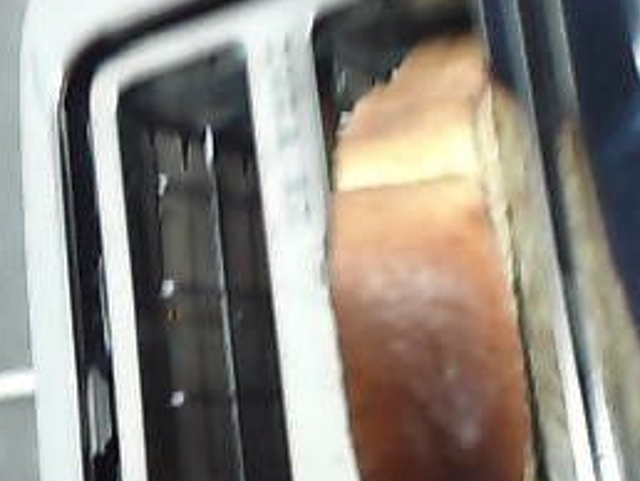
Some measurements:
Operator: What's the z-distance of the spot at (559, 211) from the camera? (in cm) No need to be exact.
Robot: 19
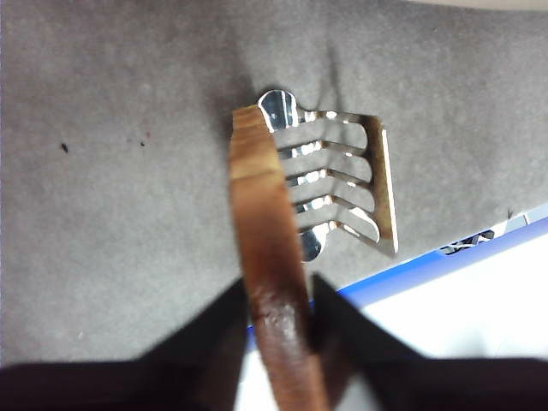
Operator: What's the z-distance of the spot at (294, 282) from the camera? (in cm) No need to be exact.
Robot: 10
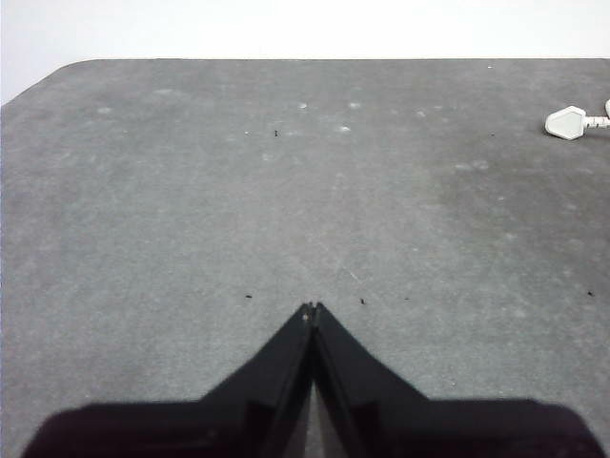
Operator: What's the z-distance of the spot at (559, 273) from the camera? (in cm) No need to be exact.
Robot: 29
